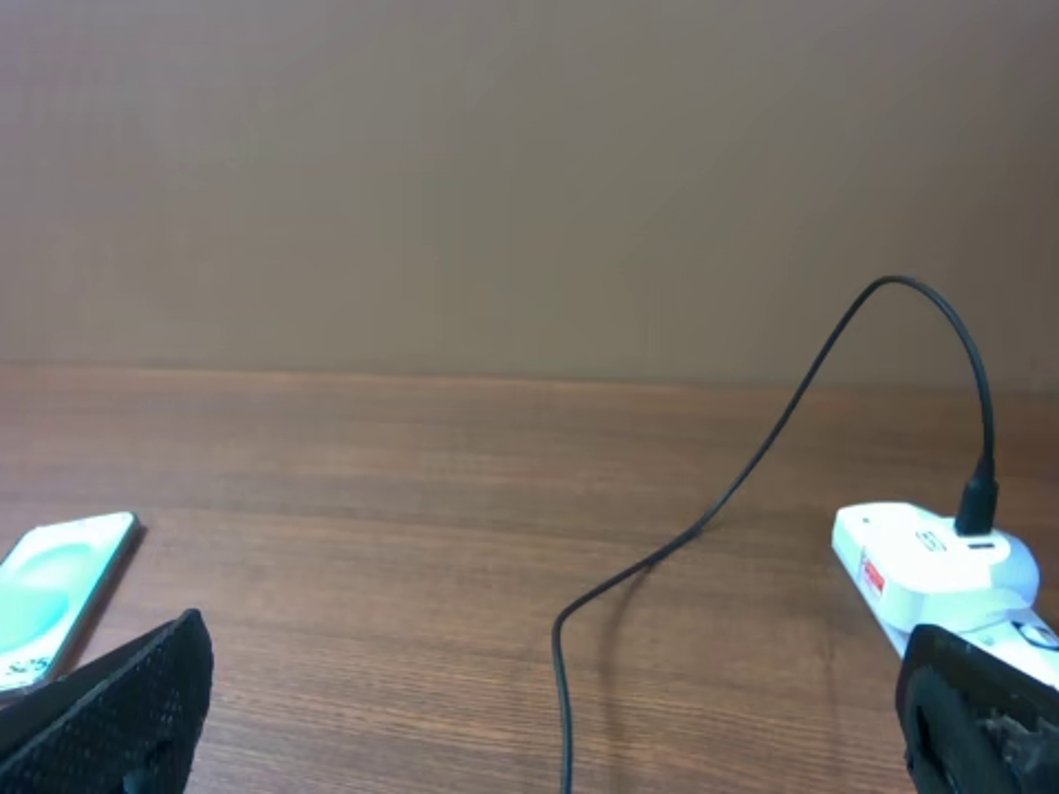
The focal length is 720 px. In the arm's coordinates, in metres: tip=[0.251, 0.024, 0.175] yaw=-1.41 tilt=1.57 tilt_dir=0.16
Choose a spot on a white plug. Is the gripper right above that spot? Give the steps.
White plug: pixel (951, 559)
Spot straight below the gripper: below the picture
Offset right in the picture ≈ 0.166 m
Offset up in the picture ≈ 0.181 m
Picture right, in the arm's axes = (cos(yaw), sin(yaw)) = (cos(-1.41), sin(-1.41)) = (0.160, -0.987)
Picture up, in the arm's axes = (-sin(yaw), cos(yaw)) = (0.987, 0.160)
Move = offset right × picture right + offset up × picture up = 0.166 × (0.160, -0.987) + 0.181 × (0.987, 0.160) = (0.205, -0.135) m
Target = tip + move = (0.251, 0.024) + (0.205, -0.135) = (0.456, -0.111) m
Length of the move = √(0.205² + (-0.135)²) = 0.245 m
Lined up (within 0.02 m)? 0.245 ≥ 0.02, so no
